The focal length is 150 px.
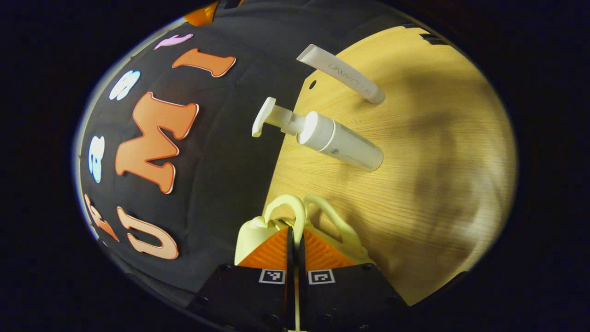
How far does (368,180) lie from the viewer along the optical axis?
215 mm

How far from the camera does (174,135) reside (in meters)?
0.40

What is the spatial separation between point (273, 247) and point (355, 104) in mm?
339

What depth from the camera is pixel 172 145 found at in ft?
1.30

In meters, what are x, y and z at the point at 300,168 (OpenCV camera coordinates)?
(0.017, -0.001, 0.439)

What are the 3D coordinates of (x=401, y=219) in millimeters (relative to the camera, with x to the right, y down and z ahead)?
(136, 75, 142)

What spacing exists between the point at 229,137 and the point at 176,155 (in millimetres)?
225

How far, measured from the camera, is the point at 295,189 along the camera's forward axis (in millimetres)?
428

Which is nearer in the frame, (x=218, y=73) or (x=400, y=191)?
(x=400, y=191)

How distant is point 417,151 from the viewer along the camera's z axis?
5.78 inches

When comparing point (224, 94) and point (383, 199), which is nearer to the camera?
point (383, 199)

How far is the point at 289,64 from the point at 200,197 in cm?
85.7

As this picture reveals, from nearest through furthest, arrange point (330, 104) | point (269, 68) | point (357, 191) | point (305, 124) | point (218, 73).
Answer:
point (305, 124) < point (357, 191) < point (330, 104) < point (218, 73) < point (269, 68)

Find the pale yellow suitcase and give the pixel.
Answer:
(251, 233)

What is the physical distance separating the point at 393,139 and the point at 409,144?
0.03m

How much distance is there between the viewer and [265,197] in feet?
2.03

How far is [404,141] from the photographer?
17.0 cm

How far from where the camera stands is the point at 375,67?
235mm
